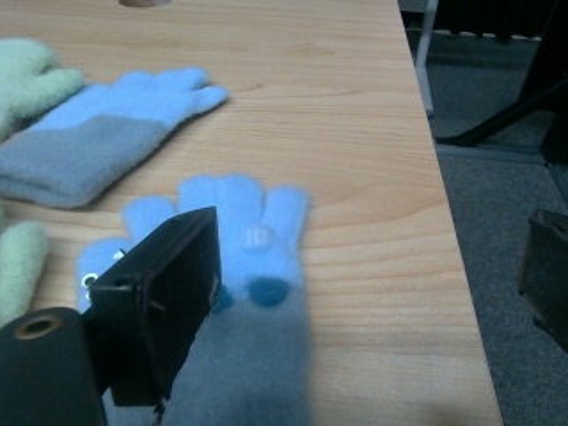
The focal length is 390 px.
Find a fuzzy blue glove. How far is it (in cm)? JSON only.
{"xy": [54, 167], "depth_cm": 16.0}
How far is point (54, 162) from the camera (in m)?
0.163
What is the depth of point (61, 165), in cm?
16.1
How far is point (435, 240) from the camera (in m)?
0.165
